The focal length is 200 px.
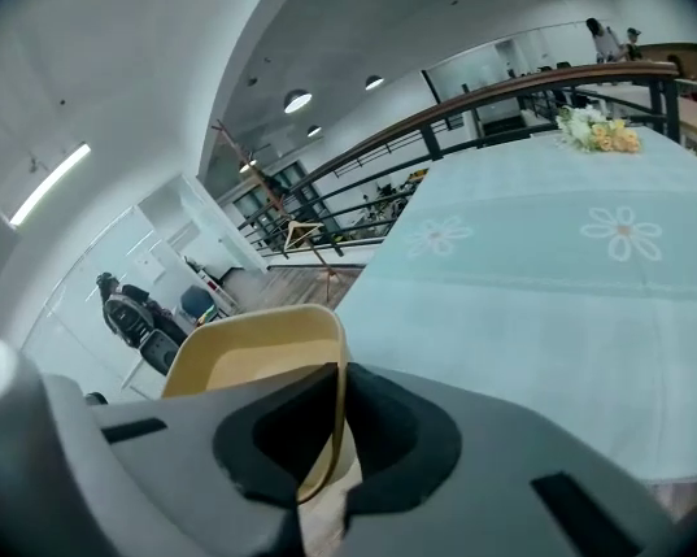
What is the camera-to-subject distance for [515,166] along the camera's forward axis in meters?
0.432

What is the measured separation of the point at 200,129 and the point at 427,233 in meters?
2.805

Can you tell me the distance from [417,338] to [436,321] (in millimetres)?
38

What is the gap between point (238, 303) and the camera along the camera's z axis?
3.201 meters

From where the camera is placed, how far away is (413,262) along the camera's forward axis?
1.315 feet

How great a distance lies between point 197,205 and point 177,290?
161.7 cm

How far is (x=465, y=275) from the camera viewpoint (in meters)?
0.304

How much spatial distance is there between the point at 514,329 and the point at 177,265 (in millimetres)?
3663

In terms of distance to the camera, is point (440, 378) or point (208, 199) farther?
point (208, 199)

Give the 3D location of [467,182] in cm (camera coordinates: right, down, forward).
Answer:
(37.2, -29.3, 51.7)

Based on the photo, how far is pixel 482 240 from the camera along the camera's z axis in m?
0.334

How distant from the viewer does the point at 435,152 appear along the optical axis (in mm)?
885

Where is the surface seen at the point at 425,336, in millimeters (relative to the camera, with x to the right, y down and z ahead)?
(110, 85, 270)

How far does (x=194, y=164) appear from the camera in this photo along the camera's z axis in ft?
7.715

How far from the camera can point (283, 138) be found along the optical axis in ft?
16.912

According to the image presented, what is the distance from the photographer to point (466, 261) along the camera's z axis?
323 mm

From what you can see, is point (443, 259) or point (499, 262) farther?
point (443, 259)

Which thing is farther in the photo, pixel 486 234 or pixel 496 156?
pixel 496 156

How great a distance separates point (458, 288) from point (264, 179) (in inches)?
58.41

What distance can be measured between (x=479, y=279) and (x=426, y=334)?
0.408 feet

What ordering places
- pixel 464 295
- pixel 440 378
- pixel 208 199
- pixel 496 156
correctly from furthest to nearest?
pixel 208 199 > pixel 496 156 > pixel 464 295 > pixel 440 378

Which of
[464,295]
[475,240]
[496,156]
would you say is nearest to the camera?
[464,295]

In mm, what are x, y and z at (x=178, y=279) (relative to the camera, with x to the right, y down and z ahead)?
(-2643, 54, 2485)
